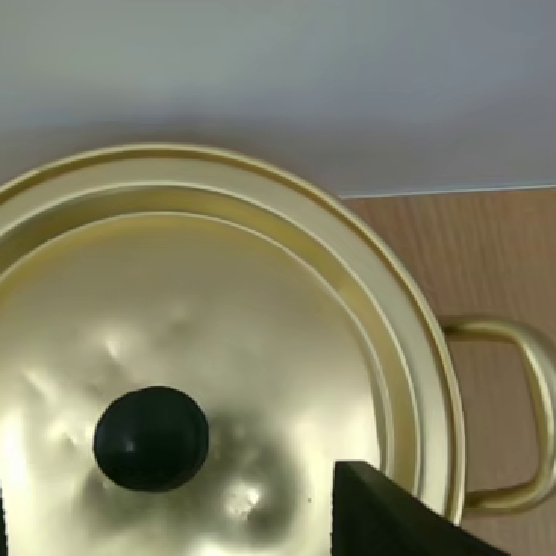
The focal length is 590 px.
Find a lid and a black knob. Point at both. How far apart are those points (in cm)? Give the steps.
Lid: pixel (191, 338), depth ≈ 16.7 cm
Black knob: pixel (152, 438), depth ≈ 14.3 cm
Difference across the image ≈ 2.5 cm
Depth difference = 16.7 − 14.3 = 2.4 cm
Total distance = √(difference across the image² + depth difference²) = √(2.5² + 2.4²) = 3.5 cm
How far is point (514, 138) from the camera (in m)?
0.194
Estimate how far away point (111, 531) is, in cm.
16.0
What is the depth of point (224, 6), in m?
0.122
